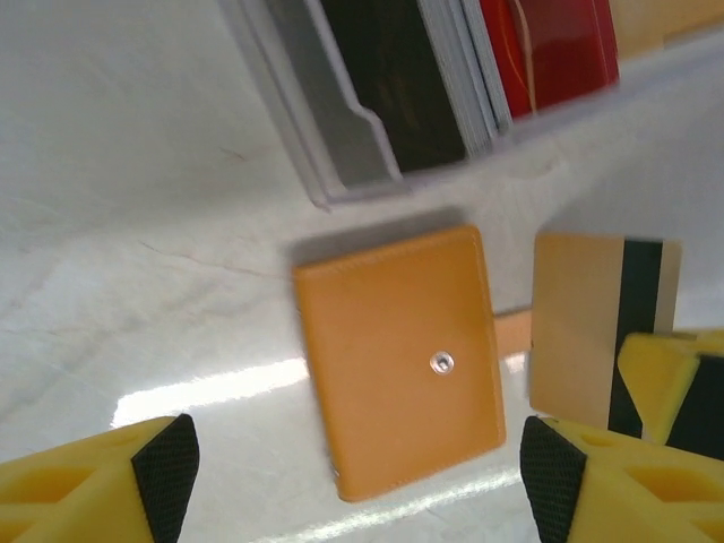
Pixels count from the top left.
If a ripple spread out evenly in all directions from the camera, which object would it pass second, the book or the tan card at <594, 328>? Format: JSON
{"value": "the tan card"}
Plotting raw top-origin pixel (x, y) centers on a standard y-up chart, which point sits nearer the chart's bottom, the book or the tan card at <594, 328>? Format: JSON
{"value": "the book"}
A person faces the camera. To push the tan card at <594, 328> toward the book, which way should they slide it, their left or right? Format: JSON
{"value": "right"}
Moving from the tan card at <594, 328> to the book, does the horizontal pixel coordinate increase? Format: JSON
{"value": "no"}
